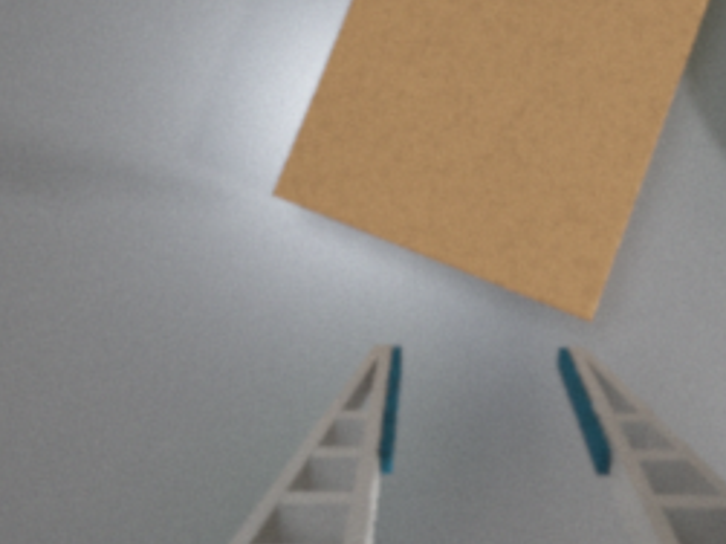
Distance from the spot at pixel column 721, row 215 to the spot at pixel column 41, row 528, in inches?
9.3 in.
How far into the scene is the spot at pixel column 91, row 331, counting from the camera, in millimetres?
238 mm.
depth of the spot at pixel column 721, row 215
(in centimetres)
19.7 cm.
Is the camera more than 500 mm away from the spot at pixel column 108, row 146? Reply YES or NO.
NO.
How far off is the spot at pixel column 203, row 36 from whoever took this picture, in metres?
0.229 m.
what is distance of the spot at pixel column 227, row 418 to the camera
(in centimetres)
22.9 cm.
